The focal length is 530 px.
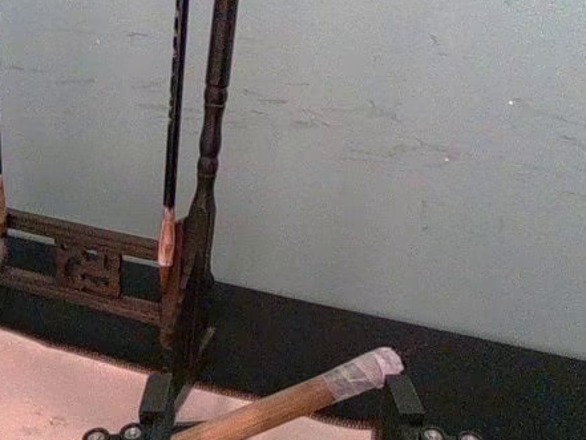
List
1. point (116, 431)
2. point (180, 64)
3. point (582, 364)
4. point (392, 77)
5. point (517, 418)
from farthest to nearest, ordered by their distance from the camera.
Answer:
1. point (582, 364)
2. point (392, 77)
3. point (517, 418)
4. point (116, 431)
5. point (180, 64)

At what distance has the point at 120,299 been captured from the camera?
13.57 inches

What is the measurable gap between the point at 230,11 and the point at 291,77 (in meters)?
0.168

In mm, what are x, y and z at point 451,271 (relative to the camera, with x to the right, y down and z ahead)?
(138, 46, 471)

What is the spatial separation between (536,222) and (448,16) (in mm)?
181

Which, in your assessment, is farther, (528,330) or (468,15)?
(528,330)

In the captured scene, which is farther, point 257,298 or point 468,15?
point 257,298

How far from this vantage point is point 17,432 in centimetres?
30.2

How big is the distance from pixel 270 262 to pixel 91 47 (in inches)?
10.05

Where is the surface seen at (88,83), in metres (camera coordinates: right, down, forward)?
(-0.189, -0.126, 0.469)

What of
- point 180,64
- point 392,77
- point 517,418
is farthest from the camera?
point 392,77

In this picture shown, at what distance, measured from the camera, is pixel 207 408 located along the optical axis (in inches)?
13.57

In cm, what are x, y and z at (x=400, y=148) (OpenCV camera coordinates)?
(8.8, -5.9, 44.2)

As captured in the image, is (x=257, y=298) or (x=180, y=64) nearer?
(x=180, y=64)

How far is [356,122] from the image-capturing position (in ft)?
1.446

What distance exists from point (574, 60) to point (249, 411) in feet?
1.137

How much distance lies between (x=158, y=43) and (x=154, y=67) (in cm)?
2.1

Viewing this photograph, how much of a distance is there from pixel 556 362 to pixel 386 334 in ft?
0.467

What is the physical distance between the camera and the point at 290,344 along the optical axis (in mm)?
429

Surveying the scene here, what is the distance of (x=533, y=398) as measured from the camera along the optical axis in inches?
16.09

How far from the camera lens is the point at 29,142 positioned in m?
0.503

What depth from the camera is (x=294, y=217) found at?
47.9cm

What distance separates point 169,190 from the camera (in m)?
0.298
